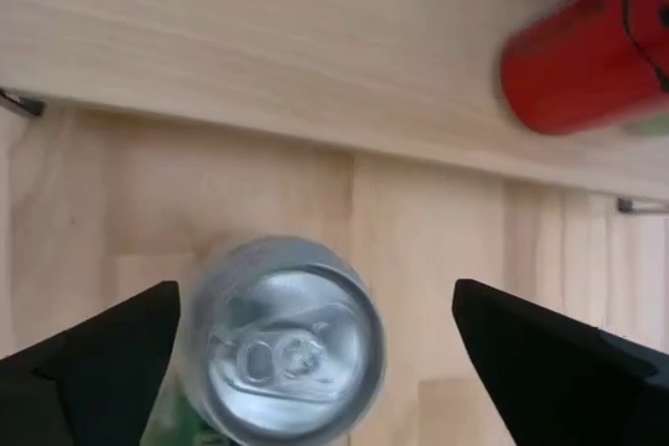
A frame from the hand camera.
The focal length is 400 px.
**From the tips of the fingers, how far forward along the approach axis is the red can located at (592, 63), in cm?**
8

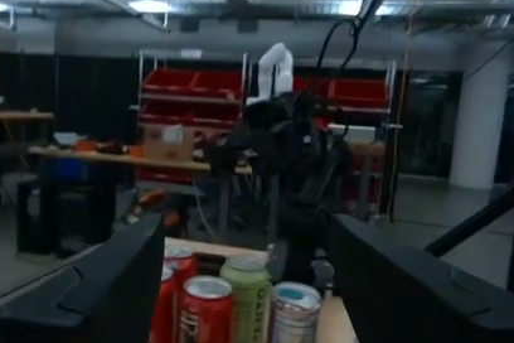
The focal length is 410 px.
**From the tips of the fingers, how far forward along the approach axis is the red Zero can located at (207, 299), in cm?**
27

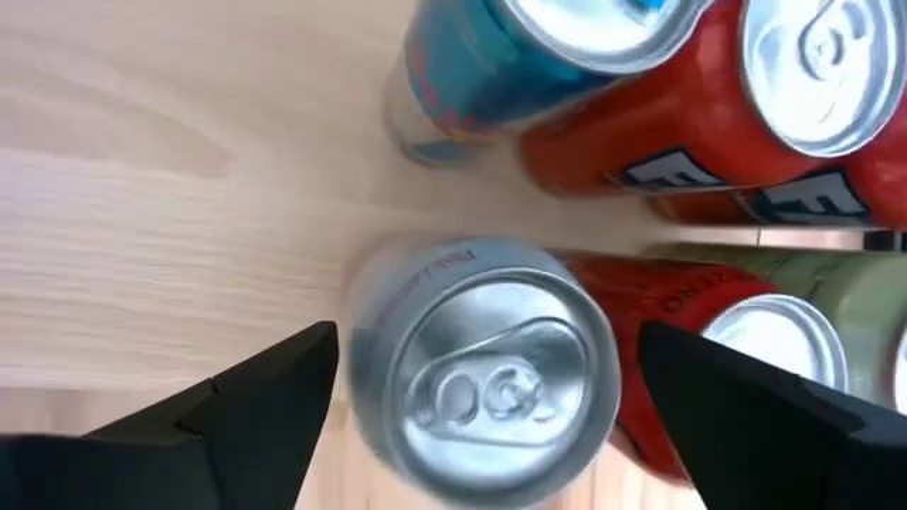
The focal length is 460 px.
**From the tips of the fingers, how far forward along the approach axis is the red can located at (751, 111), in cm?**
2

